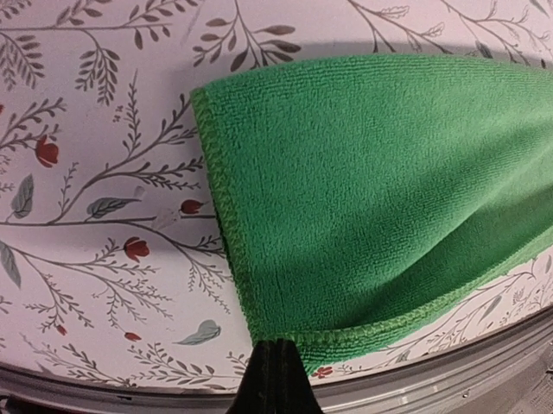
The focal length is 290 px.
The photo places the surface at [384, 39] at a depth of 10.3 cm.
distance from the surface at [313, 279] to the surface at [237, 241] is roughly 3.5 cm
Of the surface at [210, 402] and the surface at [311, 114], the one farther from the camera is the surface at [210, 402].
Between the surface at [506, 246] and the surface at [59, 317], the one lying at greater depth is the surface at [506, 246].
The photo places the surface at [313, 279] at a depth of 11.7 cm.
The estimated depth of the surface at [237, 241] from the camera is 10.9 cm.
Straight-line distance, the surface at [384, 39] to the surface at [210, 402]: 24.3 cm.
